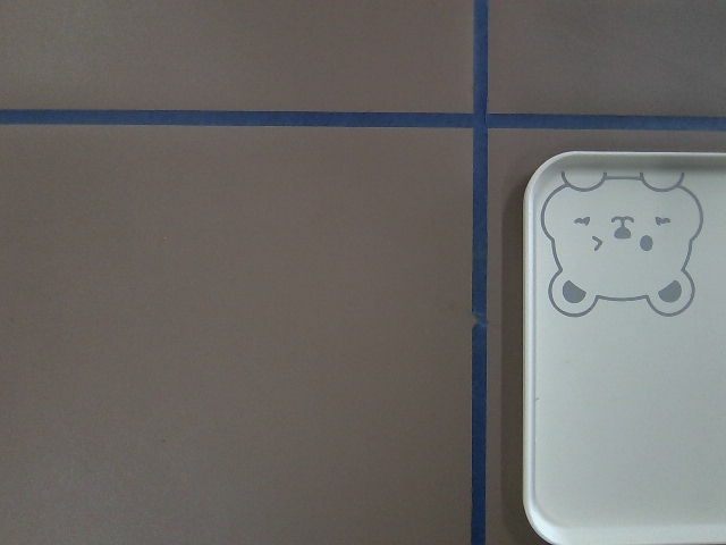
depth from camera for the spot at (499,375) 0.361m.
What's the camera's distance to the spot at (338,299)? 0.358m.
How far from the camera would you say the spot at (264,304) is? 0.357m.
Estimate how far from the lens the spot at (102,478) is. 0.355m.
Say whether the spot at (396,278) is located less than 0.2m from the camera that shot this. No.
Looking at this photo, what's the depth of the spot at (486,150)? 0.360m.
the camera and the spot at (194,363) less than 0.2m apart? No.
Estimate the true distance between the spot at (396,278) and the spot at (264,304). 0.091m.
